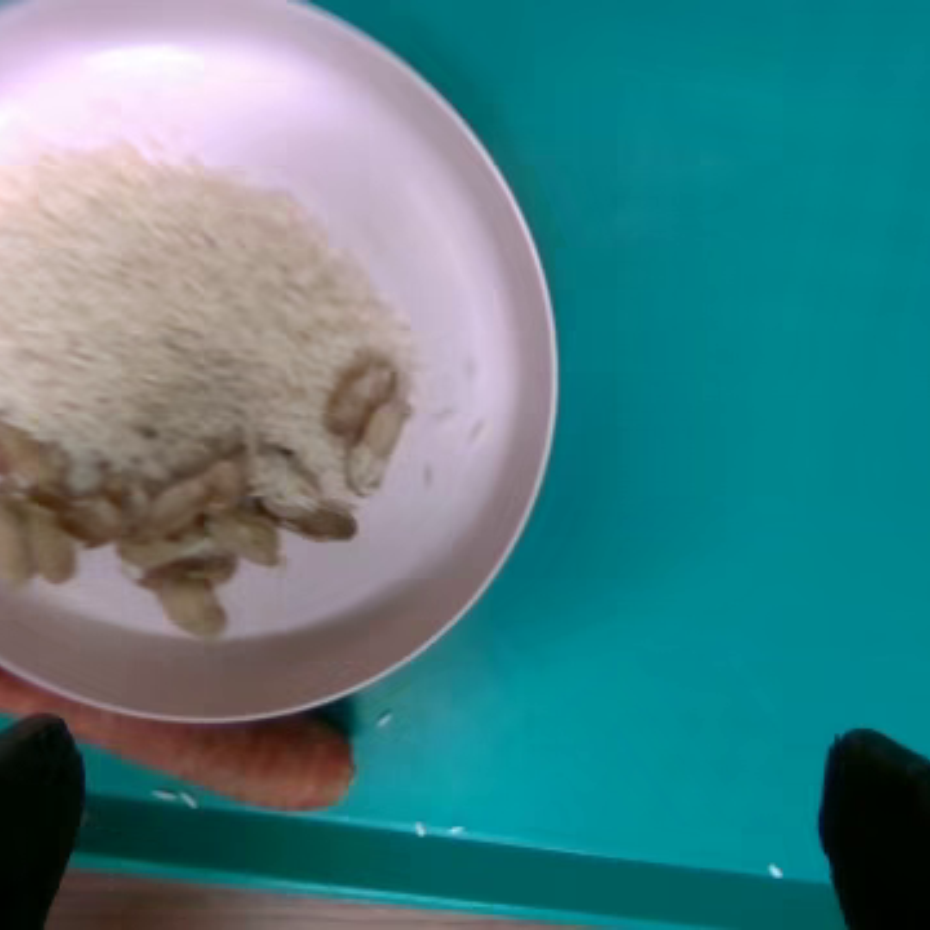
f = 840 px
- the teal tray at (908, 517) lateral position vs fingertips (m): right by 0.133
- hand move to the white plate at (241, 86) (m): left by 0.051, up by 0.066, forward by 0.153
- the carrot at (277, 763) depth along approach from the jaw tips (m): 0.103
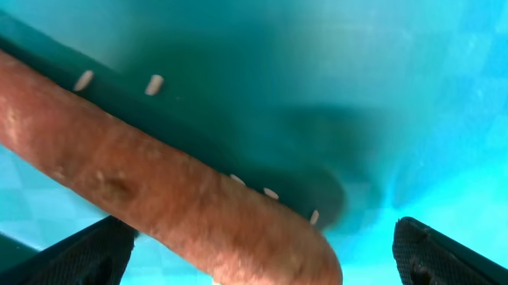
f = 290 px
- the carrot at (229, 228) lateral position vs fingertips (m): left by 0.008
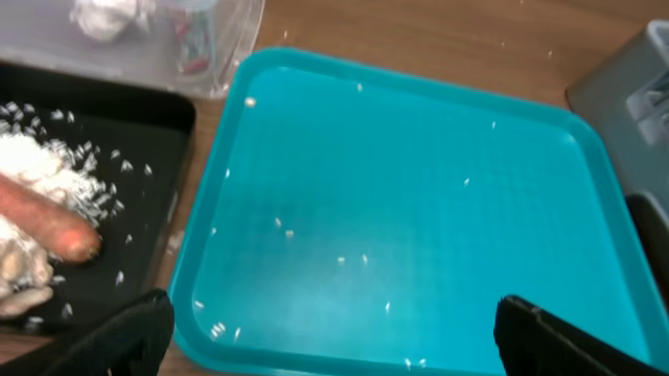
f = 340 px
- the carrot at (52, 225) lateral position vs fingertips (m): left by 0.186
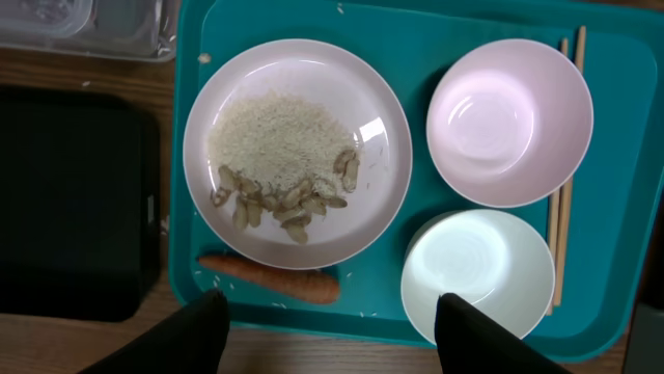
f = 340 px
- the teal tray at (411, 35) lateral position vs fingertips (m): right by 0.065
